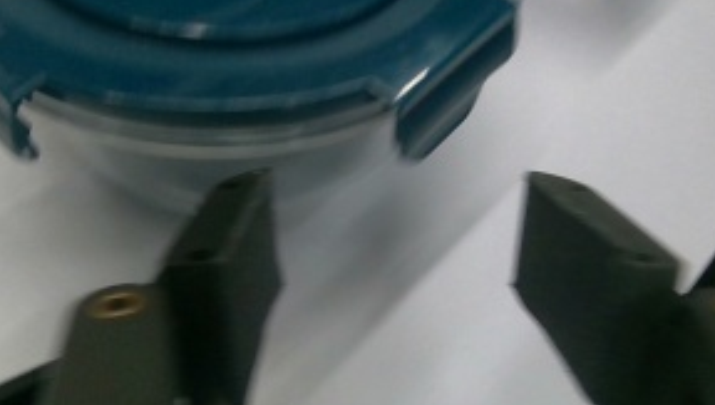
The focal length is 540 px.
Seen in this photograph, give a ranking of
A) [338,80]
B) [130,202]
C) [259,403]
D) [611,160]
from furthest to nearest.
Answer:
[611,160] > [130,202] > [259,403] > [338,80]

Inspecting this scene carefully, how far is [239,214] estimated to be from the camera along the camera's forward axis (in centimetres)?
9.0

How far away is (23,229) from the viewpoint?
156mm

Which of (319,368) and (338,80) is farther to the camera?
(319,368)

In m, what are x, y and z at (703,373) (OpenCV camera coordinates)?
(0.042, 0.021, 0.063)

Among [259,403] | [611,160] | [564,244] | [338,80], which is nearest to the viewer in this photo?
[564,244]

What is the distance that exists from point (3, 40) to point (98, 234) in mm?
65

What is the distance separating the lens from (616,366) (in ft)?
0.263

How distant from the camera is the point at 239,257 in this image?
0.269ft

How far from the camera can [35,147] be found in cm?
11.4

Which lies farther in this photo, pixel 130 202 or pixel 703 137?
pixel 703 137

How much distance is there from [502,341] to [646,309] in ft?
0.270

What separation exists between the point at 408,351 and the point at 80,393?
10.4 centimetres

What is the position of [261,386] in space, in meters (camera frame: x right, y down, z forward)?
(-0.025, 0.049, 0.140)

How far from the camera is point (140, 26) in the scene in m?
0.113

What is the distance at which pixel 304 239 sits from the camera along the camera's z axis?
6.50 inches

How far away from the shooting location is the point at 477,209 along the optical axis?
178mm

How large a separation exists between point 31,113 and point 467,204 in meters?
0.125

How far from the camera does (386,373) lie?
14.6 cm

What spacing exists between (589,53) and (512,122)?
0.058 metres

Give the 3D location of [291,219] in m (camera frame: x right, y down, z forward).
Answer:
(-0.020, 0.006, 0.169)

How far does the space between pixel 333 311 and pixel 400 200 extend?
0.045m
